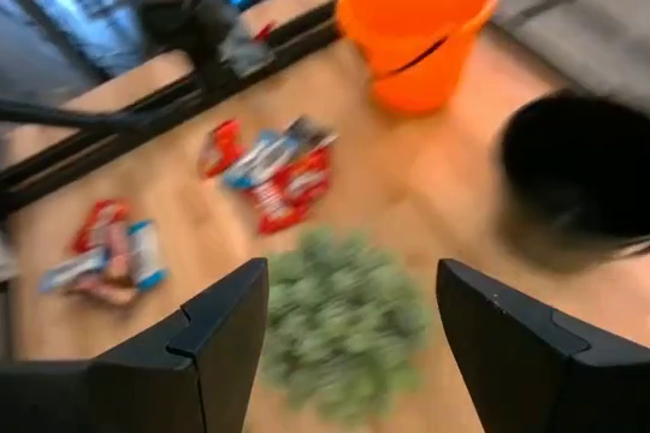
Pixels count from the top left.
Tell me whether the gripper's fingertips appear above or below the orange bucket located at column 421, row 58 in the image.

The gripper's fingertips appear below the orange bucket located at column 421, row 58 in the image.

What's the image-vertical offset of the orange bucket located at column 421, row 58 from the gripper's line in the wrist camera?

The orange bucket is 2.5 in up.

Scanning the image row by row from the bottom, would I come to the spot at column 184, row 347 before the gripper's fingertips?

Yes.

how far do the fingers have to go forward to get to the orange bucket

13.1 in.

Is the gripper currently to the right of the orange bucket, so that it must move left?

no

